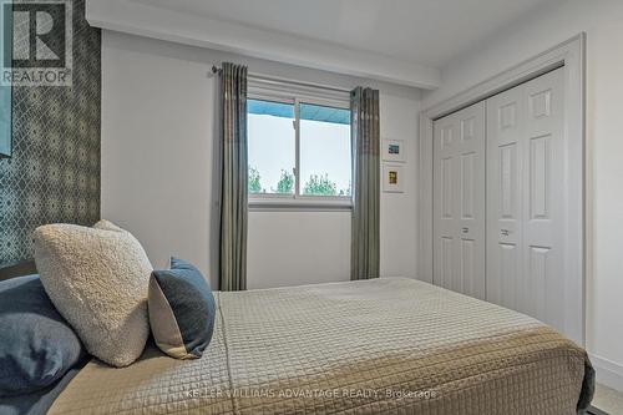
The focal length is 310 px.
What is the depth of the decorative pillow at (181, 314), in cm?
101.0
